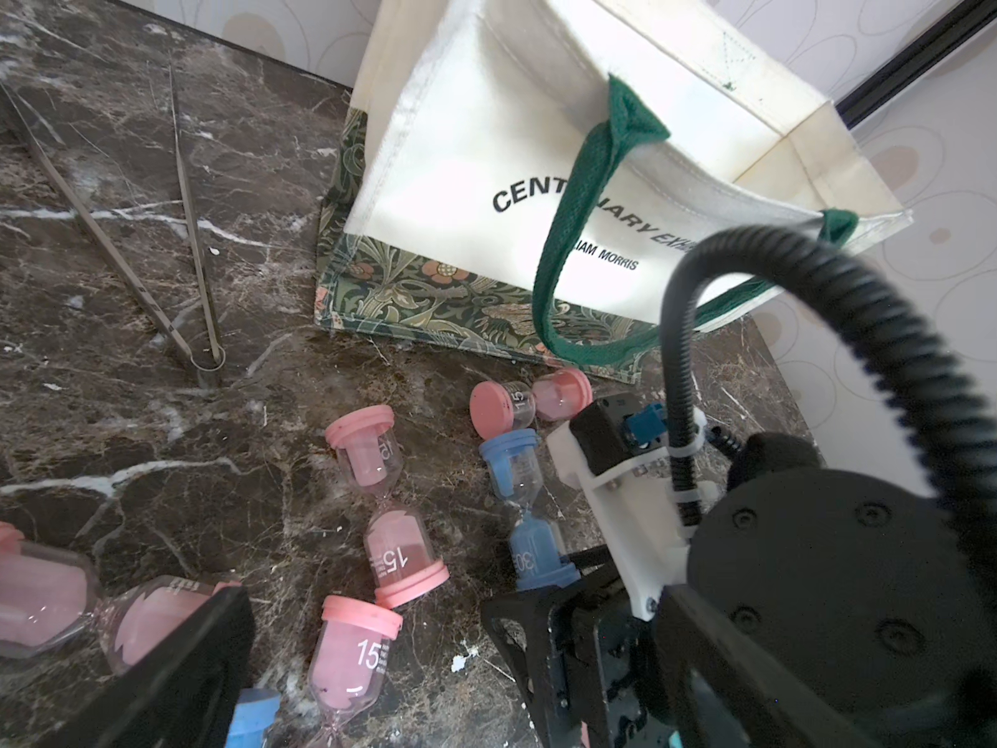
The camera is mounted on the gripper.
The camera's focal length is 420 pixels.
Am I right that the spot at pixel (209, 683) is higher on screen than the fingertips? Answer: No.
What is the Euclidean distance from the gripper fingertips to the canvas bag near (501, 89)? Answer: Roughly 19.2 cm.
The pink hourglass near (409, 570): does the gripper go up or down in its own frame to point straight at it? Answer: Down.
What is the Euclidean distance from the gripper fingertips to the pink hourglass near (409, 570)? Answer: Roughly 14.5 cm.
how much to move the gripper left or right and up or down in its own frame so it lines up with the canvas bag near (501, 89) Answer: 2.2 cm right, then 10.9 cm up.
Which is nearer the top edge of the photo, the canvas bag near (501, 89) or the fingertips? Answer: The canvas bag near (501, 89).
